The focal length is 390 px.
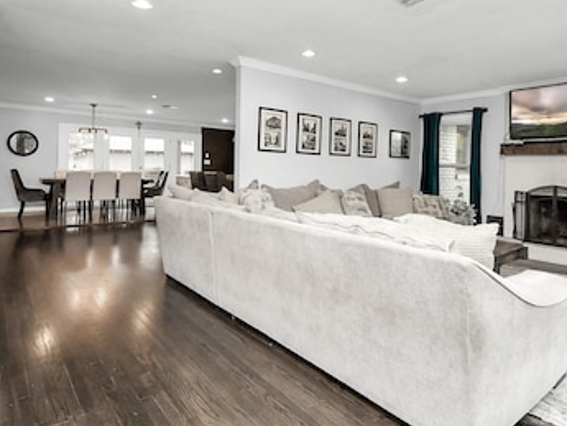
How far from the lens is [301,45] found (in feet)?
13.4

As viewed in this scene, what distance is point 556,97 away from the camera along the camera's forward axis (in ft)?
17.2

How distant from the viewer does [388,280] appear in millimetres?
1699

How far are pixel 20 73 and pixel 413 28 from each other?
5698 millimetres

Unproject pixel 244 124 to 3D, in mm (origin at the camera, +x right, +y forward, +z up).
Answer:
(-479, 4786, 1127)

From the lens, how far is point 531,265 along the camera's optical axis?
506cm

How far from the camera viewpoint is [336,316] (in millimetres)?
2027

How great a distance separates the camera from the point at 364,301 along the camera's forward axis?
185 centimetres

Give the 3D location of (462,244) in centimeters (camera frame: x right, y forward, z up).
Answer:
(95, 209, -15)

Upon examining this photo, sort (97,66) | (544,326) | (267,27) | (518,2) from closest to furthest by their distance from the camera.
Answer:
(544,326) → (518,2) → (267,27) → (97,66)

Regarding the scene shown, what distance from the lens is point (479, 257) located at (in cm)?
209

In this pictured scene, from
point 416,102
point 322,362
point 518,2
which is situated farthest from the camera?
point 416,102

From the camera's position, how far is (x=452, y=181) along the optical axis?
7014 millimetres

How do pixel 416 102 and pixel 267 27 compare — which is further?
pixel 416 102

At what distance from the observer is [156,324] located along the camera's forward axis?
2.96m

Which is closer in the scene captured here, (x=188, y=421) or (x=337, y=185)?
(x=188, y=421)

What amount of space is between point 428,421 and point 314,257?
2.74 feet

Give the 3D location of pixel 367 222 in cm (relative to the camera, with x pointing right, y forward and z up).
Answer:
(44, 207, -4)

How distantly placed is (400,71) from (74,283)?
4540 mm

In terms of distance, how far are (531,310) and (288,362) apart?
1344mm

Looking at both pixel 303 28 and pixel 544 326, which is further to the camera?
pixel 303 28

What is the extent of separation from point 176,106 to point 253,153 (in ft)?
15.1

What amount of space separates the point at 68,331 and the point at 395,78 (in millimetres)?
4881
